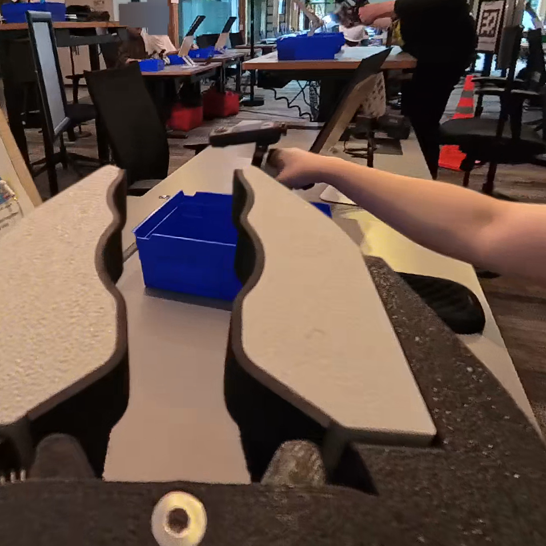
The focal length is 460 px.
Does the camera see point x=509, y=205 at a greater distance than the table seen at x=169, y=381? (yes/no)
yes
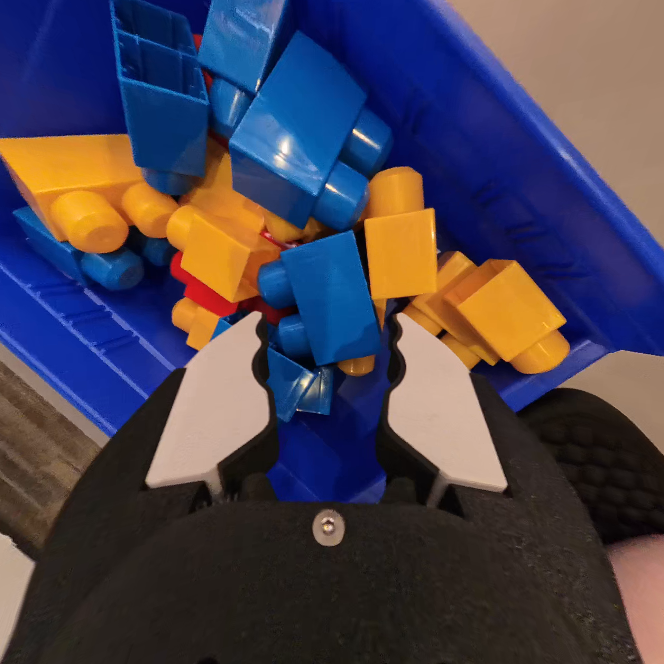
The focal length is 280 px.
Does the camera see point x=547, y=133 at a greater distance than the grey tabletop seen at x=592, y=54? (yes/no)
no
